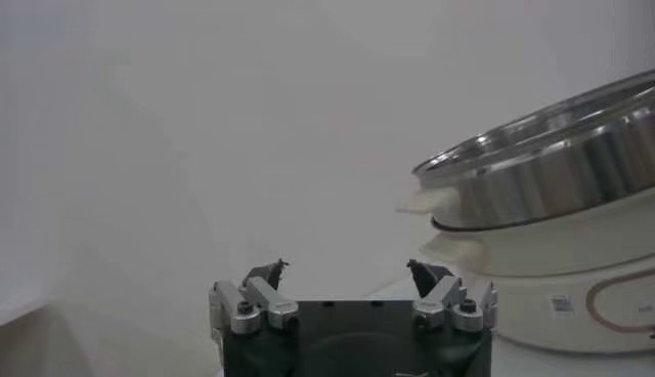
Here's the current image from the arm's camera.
Query: Tell me the distance from the viewpoint to the surface at [590, 313].
A: 30 centimetres
B: 14 centimetres
Result: A
Query: Tell me the distance from the viewpoint to the surface at [36, 175].
A: 125 centimetres
B: 57 centimetres
C: 273 centimetres
D: 26 centimetres
Result: B
Query: Tell me the distance from the viewpoint to the surface at [486, 185].
A: 68 centimetres
B: 32 centimetres
Result: B
Query: Tell me the distance from the viewpoint to the surface at [190, 163].
A: 61 centimetres
B: 122 centimetres
Result: A
